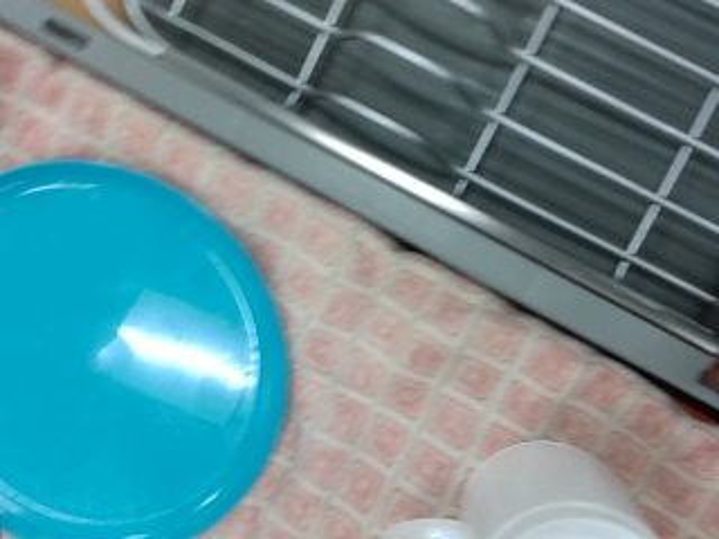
> what depth is the spot at pixel (39, 135) at
Tell me briefly.
The range from the camera to the spot at pixel (39, 135) is 30.0 cm.
> what depth is the plate at (124, 337) at
Tell me briefly.
The range from the camera to the plate at (124, 337) is 30.2 cm.
> what depth is the spot at pixel (461, 463) at
Tell me briefly.
The range from the camera to the spot at pixel (461, 463) is 29.1 cm.
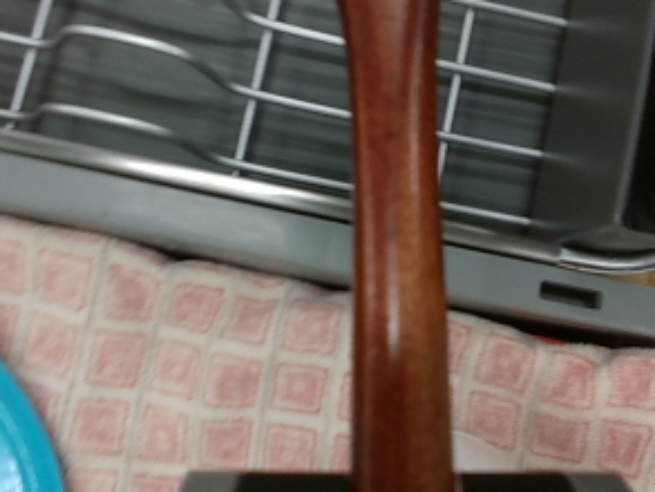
> what depth is the spot at pixel (526, 233) at
Tell me briefly.
The range from the camera to the spot at pixel (526, 233) is 29.3 cm.
> what depth is the spot at pixel (59, 349) at
Tell me briefly.
The range from the camera to the spot at pixel (59, 349) is 22.6 cm.
> what depth is the spot at pixel (215, 461) at
Tell me briefly.
The range from the camera to the spot at pixel (215, 461) is 23.5 cm.
